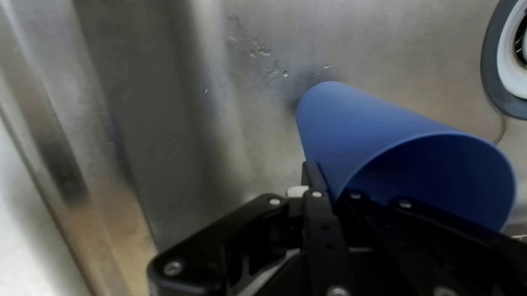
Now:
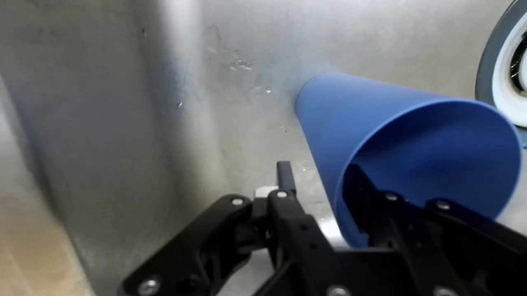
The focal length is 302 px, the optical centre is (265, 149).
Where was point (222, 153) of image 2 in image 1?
[244, 135]
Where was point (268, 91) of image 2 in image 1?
[285, 75]
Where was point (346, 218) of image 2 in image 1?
moved
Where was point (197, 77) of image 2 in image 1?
[220, 64]
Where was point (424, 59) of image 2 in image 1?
[431, 38]
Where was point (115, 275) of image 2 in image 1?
[170, 234]
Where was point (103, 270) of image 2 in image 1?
[162, 229]
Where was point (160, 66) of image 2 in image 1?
[187, 56]
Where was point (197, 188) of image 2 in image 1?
[222, 169]
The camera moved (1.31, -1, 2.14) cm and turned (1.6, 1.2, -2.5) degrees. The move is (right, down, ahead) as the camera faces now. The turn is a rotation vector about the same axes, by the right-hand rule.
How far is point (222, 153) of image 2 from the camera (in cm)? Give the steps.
Same point in image 1: (244, 135)
Lens distortion: small
Corrected for the turn = (244, 135) rotated by (-1.6, -1.2, 2.5) degrees = (238, 142)
Disparity in x = 238 − 222 = 16 px
Pixels from centre = 238 − 265 = -27 px
Depth = (focal length × move right − pixels from centre × move ahead) / disparity = (302 × 1.31 − (-27) × 2.14) / 16 = (395.62 − (-57.78)) / 16 = 453.4 / 16 = 28.3 cm
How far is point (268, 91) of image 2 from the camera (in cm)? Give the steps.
Same point in image 1: (285, 75)
Lens distortion: small
Corrected for the turn = (285, 75) rotated by (-1.6, -1.2, 2.5) degrees = (282, 85)
Disparity in x = 282 − 268 = 14 px
Pixels from centre = 282 − 265 = 17 px
Depth = (focal length × move right − pixels from centre × move ahead) / disparity = (302 × 1.31 − 17 × 2.14) / 14 = (395.62 − 36.38) / 14 = 359.24 / 14 = 25.7 cm
